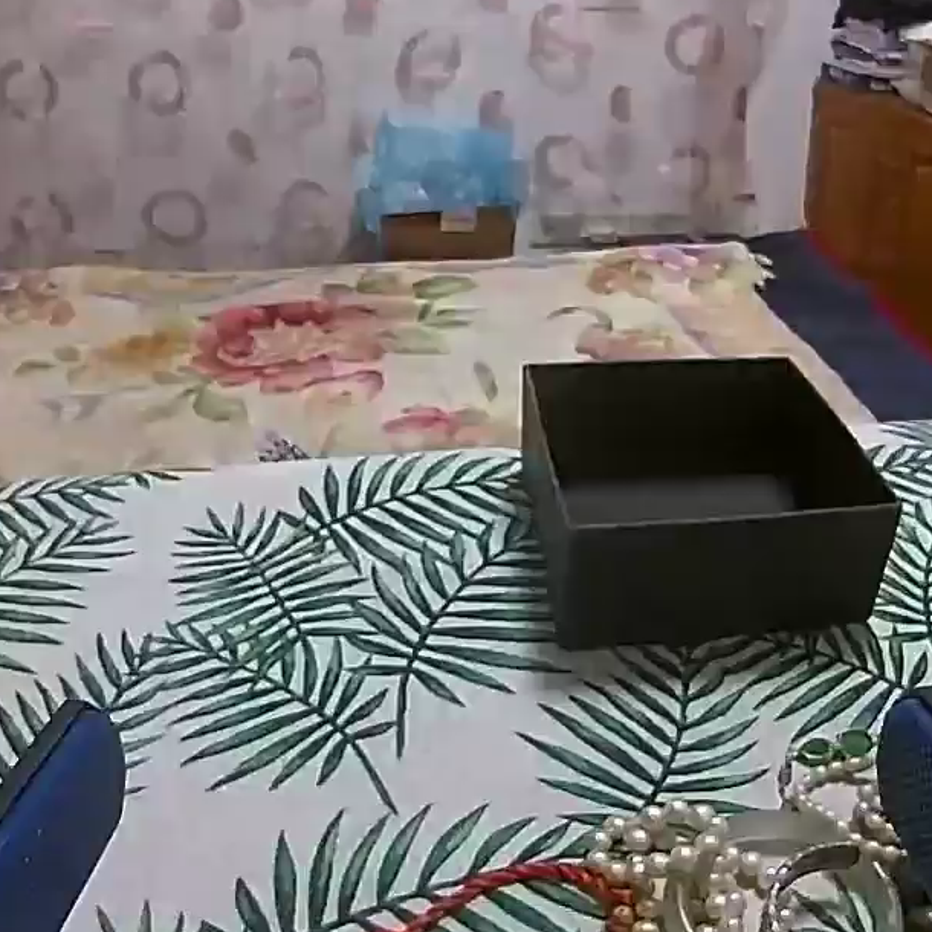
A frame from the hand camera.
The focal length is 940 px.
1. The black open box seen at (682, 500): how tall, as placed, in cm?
5.7 centimeters.
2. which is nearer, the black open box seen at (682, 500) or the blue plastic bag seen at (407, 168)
The black open box.
